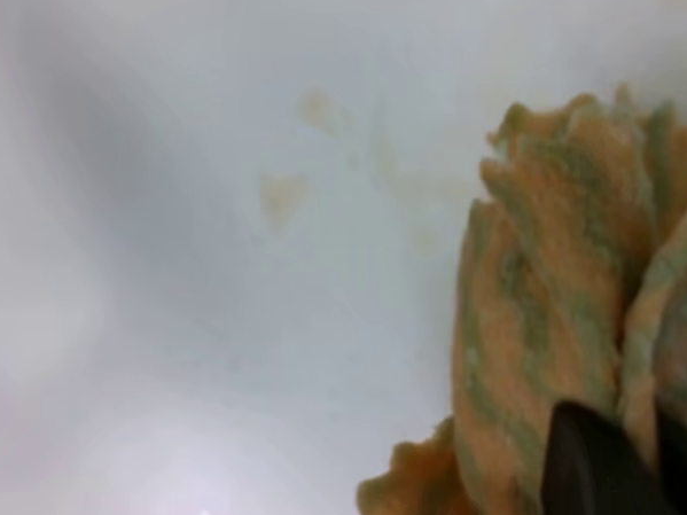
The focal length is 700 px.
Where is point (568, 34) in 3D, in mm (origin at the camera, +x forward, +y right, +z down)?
(179, 56, -56)

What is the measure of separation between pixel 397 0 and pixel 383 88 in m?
0.02

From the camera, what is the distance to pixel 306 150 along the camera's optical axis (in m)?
0.20

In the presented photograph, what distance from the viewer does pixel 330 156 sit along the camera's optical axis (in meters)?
0.20

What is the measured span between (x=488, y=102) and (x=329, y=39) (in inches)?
1.93

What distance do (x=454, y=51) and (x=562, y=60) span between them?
2.8 cm

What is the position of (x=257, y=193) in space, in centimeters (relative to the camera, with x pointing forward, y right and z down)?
(20.8, -2.6, -1.9)

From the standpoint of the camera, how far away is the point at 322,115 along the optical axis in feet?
0.66

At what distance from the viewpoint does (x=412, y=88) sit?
7.58 inches

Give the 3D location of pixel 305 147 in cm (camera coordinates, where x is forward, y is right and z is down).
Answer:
(20.3, -1.1, -3.2)

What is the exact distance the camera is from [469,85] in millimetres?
187

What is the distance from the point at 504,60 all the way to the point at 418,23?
2.6 cm

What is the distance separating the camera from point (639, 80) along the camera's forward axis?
17.3cm

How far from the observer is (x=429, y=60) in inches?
7.51

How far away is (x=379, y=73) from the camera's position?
0.642ft

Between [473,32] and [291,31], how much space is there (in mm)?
52

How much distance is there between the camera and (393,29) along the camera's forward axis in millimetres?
194

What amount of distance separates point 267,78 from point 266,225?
0.04 m
